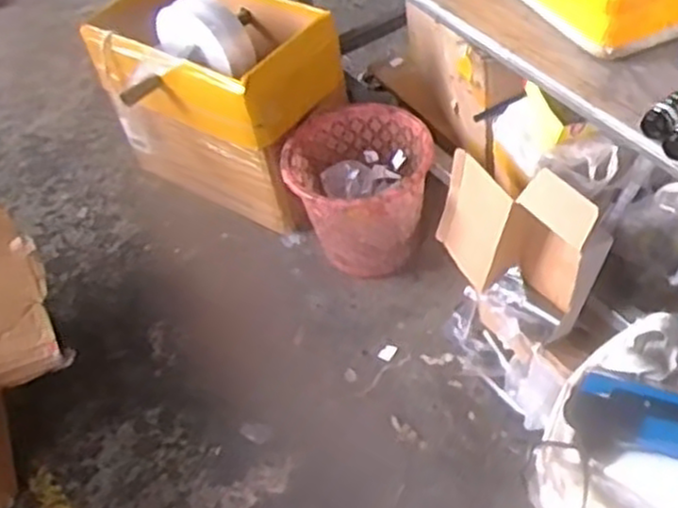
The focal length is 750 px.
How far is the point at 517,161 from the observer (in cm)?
118.3

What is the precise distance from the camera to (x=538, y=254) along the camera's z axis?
123.4 cm

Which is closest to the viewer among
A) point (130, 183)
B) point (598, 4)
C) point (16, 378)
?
point (598, 4)

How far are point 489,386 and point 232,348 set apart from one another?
48.5 cm

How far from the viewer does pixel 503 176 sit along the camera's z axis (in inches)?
51.32

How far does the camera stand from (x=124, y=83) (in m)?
1.478

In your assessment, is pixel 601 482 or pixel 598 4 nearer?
pixel 598 4

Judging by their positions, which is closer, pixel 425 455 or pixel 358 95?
pixel 425 455

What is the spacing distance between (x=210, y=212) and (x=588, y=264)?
84.2 centimetres

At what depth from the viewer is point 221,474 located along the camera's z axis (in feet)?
4.218

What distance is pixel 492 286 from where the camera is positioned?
1.276 metres

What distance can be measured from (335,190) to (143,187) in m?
0.531

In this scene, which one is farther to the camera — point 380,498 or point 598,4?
point 380,498

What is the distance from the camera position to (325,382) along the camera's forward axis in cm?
135.6

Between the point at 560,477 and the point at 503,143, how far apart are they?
2.018 feet

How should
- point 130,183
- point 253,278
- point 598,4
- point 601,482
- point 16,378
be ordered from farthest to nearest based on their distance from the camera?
point 130,183
point 253,278
point 16,378
point 601,482
point 598,4

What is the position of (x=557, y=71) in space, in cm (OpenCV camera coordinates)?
(18.7, -15.6, 61.0)

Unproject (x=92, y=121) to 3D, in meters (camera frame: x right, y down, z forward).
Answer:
(-0.594, -0.333, 1.899)

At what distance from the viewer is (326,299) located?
1.472 metres

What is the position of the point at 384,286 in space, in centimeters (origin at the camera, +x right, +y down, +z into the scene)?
(9.5, 5.9, 147.4)

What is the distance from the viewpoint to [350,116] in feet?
4.739

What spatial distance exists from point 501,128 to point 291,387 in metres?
0.585

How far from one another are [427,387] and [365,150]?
1.591 feet
